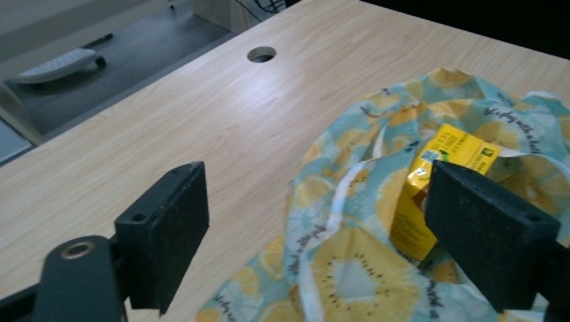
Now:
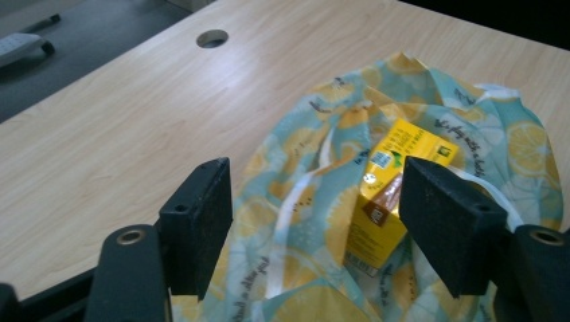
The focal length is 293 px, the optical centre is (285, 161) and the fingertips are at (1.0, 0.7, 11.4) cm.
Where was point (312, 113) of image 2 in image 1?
[362, 116]
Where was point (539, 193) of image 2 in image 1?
out of view
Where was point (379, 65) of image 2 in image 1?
[422, 78]
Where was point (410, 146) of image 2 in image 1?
[456, 147]
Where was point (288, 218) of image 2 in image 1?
[344, 191]
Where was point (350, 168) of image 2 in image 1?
[401, 154]
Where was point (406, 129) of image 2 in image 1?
[452, 132]
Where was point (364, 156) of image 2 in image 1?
[414, 146]
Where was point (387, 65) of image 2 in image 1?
[429, 78]
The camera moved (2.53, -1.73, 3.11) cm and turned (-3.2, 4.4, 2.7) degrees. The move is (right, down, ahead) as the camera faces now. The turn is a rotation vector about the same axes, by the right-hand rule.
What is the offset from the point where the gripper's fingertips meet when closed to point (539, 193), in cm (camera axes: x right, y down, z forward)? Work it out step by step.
In image 1: out of view, so can't triangulate
Estimated depth ≈ 18.6 cm
Right of the camera ≈ 16.4 cm
Down from the camera ≈ 2.1 cm
From the fingertips = (right, down, depth) - fingertips = (16.4, 2.1, 18.6) - (1.0, 0.7, 11.4) = (15.4, 1.4, 7.2) cm
Would closing now pinch that exact spot? no
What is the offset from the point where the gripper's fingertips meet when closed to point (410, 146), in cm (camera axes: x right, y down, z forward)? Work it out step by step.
In image 1: (456, 147)
Lens distortion: small
Corrected for the turn = (456, 147) rotated by (3.2, -4.4, -2.7) degrees = (427, 124)
Parallax in y = 124 - 146 = -22 px
Pixels from centre = 124 - 161 = -37 px
Depth = (focal length × move down - pixels from centre × move ahead) / parallax = (293 × (-1.73) - (-37) × 3.11) / (-22) = (-506.89 - (-115.07)) / (-22) = -391.82 / (-22) = 17.8 cm
Right of the camera = (x - centre x) × depth / focal length = (410 - 285) × 17.8 / 293 = 7.6 cm
Down from the camera = (y - centre y) × depth / focal length = (146 - 161) × 17.8 / 293 = -0.9 cm
From the fingertips = (right, down, depth) - fingertips = (7.6, -0.9, 17.8) - (1.0, 0.7, 11.4) = (6.6, -1.6, 6.4) cm
Would closing now pinch that exact spot? no
